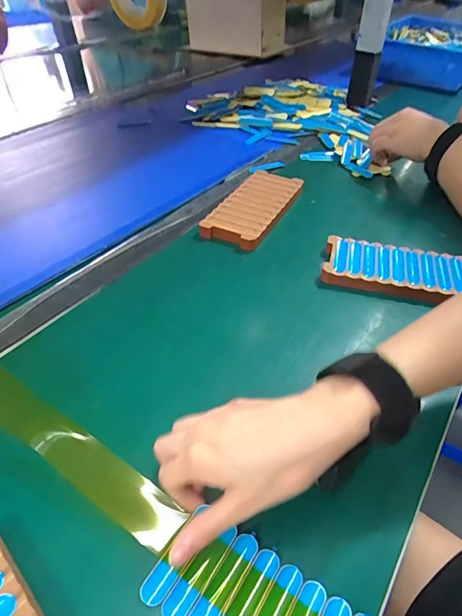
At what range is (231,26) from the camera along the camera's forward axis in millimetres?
1224

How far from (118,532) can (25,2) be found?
1.633 m

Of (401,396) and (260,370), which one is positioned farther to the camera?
(260,370)

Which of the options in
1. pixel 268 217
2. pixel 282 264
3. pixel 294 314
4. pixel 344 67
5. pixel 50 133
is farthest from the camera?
pixel 344 67

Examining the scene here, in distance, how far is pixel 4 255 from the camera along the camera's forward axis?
0.551 meters

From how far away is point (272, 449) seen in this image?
7.16 inches

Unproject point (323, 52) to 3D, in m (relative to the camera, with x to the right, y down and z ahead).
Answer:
(0.259, -0.677, 1.144)

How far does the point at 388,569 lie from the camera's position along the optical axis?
7.75 inches

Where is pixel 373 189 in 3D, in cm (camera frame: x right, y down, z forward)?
(21.8, -17.1, 59.4)

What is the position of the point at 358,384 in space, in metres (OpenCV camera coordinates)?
(0.069, 0.043, 0.195)

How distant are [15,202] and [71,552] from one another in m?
0.555

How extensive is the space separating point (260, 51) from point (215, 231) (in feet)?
3.231

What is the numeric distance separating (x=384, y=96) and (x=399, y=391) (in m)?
0.873

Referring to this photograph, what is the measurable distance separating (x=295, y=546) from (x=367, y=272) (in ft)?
0.974

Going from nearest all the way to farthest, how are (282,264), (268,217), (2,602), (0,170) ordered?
(2,602)
(282,264)
(268,217)
(0,170)

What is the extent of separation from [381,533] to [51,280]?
393mm

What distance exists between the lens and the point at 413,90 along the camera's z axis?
922mm

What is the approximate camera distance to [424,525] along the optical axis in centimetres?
42.7

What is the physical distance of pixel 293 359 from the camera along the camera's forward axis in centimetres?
33.8

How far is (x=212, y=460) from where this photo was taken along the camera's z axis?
0.628 ft

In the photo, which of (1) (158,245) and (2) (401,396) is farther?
(1) (158,245)

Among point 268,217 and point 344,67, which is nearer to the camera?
point 268,217

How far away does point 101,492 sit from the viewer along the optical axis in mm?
226
